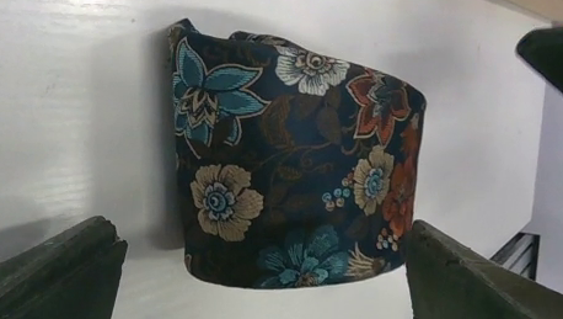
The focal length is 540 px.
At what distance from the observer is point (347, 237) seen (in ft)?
0.564

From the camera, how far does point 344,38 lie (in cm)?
27.3

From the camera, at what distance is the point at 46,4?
0.469 feet

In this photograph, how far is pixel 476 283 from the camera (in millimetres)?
94

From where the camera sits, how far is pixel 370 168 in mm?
176

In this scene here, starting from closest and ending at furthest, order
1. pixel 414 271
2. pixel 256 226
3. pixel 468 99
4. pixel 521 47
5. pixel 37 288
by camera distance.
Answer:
pixel 37 288, pixel 414 271, pixel 256 226, pixel 521 47, pixel 468 99

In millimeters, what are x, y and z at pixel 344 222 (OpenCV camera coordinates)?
(20, 20, 171)

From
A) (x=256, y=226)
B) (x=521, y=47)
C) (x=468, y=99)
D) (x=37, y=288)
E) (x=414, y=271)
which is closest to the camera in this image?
(x=37, y=288)

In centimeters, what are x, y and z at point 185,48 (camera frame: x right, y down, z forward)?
(-2.9, -3.3, 16.0)

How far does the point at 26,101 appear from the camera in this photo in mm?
142

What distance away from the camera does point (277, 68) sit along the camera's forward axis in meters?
0.156

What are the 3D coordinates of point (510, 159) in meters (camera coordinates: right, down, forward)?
(0.255, 0.000, 0.594)

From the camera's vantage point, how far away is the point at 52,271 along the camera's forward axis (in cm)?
10.4

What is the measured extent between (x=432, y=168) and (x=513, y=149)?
0.257 m

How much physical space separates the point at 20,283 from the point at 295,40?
0.171 m

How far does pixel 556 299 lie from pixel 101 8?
0.138 metres

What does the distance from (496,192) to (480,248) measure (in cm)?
6.4

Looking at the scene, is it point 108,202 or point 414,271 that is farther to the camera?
point 108,202

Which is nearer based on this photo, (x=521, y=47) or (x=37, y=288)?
(x=37, y=288)

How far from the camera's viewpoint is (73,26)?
151 millimetres

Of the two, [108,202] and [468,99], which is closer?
[108,202]

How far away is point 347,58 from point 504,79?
320 millimetres

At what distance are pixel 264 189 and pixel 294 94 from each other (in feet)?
0.097
